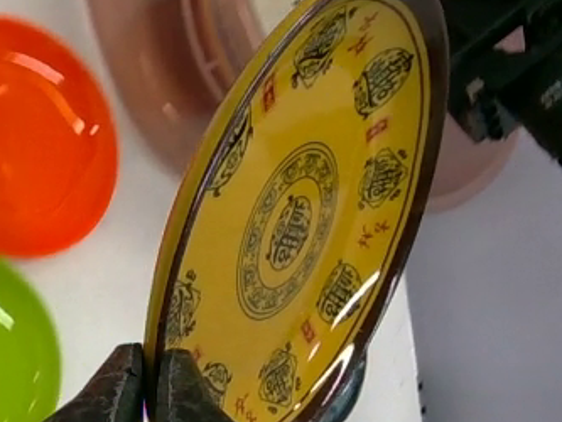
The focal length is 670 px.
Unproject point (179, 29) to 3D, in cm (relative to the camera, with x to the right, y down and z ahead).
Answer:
(-7.9, -13.9, 52.3)

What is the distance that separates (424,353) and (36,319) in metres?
0.555

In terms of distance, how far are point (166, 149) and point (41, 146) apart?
0.115 metres

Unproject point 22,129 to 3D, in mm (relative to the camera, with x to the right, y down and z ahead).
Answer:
(-165, -53, 413)

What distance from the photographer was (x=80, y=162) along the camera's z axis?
1.447 ft

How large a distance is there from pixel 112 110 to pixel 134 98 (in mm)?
24

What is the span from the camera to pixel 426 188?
0.248 meters

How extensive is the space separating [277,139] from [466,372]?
691 mm

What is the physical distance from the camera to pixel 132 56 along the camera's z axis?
1.638 ft

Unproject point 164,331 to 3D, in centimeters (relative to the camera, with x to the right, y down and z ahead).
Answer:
(-2.4, 2.5, 13.3)

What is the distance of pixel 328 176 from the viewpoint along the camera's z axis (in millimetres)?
211

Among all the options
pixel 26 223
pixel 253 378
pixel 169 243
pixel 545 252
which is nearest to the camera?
pixel 169 243

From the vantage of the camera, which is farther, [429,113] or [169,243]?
[429,113]

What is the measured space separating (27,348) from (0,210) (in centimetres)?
8.8

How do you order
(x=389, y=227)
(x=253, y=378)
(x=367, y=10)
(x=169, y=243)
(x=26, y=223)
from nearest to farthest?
(x=169, y=243) → (x=367, y=10) → (x=253, y=378) → (x=389, y=227) → (x=26, y=223)

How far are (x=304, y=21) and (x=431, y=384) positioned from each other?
2.441 feet

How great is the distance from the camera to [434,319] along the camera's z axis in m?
0.819

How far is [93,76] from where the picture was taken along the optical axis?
44.6 cm

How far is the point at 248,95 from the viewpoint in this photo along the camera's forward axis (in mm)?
138

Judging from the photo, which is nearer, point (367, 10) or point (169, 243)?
point (169, 243)

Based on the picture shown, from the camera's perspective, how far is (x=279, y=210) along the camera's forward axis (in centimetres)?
19.2

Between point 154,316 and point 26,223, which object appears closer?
point 154,316

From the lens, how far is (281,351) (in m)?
0.224
